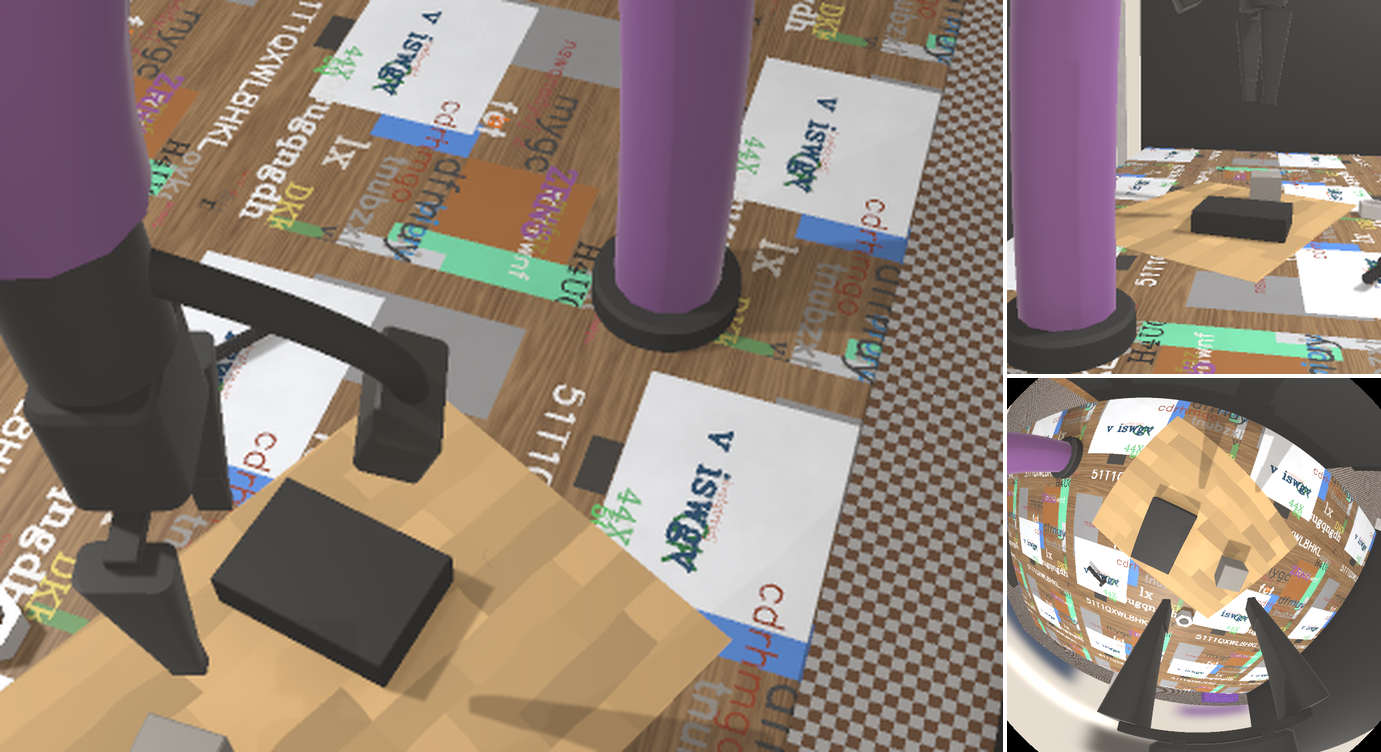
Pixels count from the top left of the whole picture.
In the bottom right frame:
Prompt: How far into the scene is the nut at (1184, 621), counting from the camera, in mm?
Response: Approximately 310 millimetres.

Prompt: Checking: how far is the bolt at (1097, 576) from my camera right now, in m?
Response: Close to 0.268 metres.

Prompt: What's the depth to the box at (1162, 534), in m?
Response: Its depth is about 0.215 metres.

